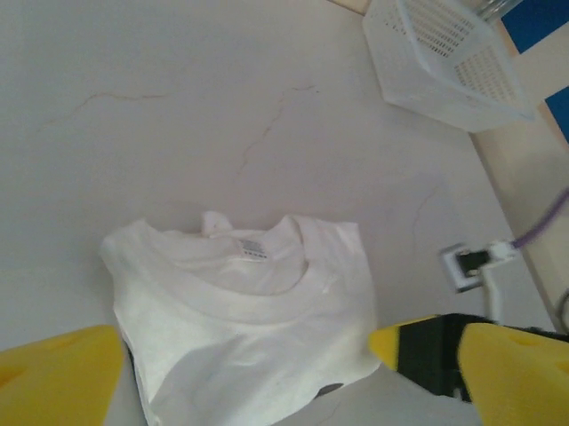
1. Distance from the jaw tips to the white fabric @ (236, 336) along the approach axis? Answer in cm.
Estimated 12.7 cm.
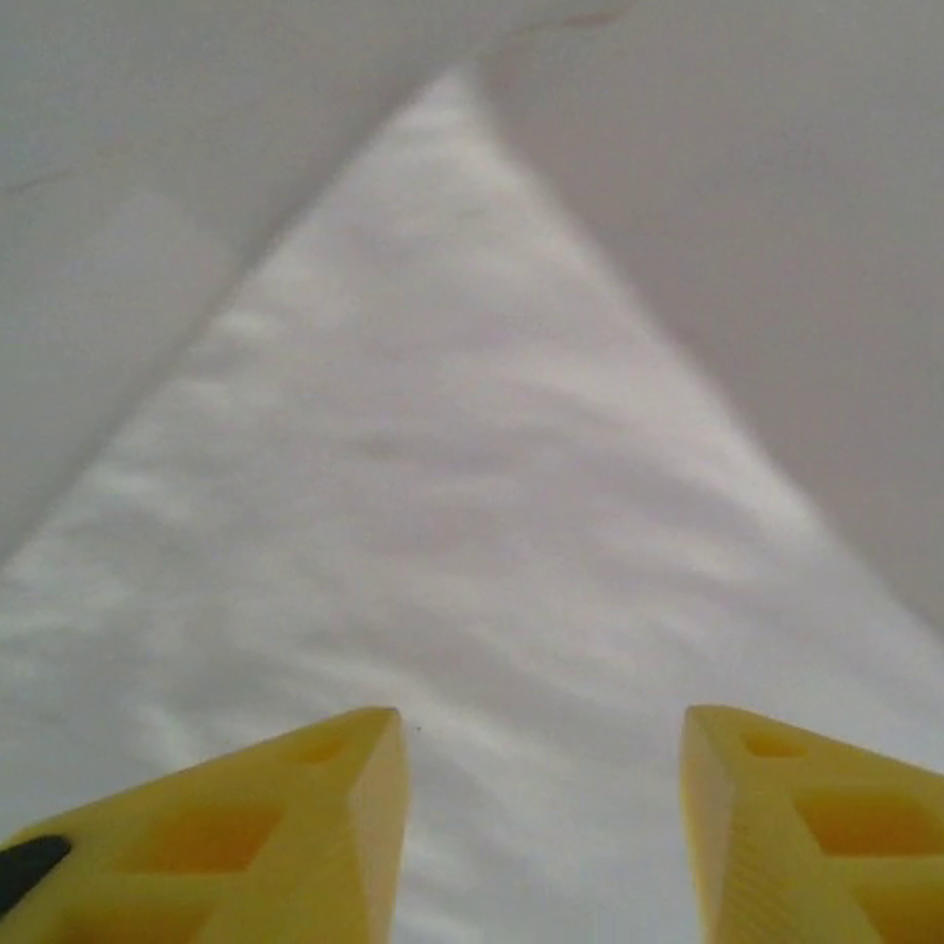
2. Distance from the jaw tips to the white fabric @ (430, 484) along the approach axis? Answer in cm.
Estimated 9.6 cm.
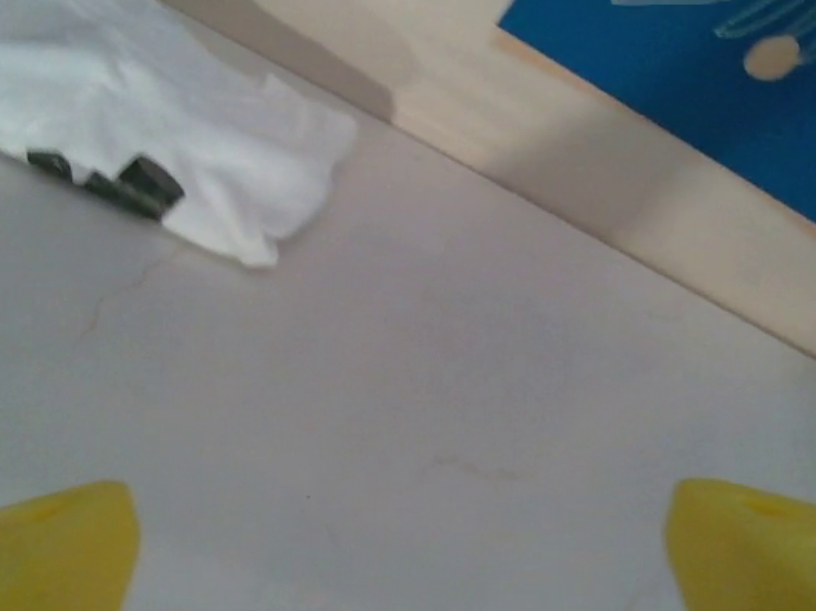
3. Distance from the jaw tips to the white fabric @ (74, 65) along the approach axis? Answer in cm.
Estimated 30.2 cm.
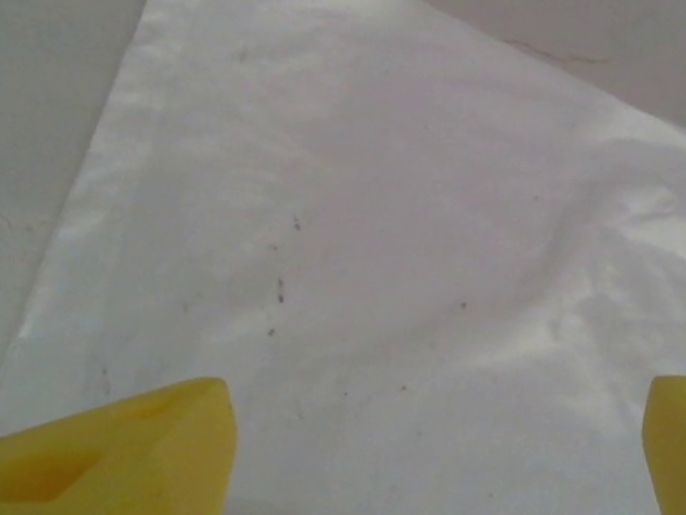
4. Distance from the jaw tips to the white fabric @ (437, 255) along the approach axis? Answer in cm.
Estimated 16.6 cm.
